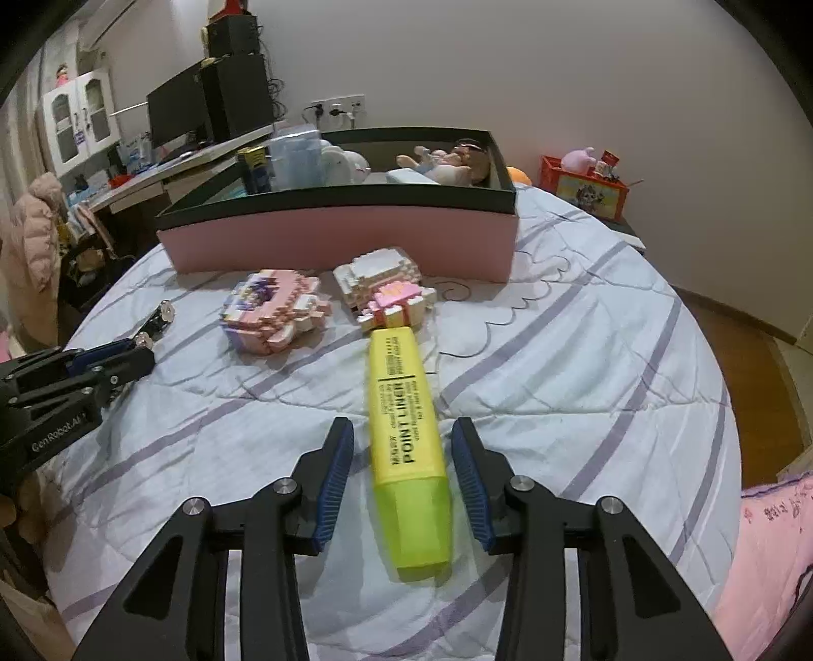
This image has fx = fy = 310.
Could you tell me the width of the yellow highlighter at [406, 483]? Around 1.0 in.
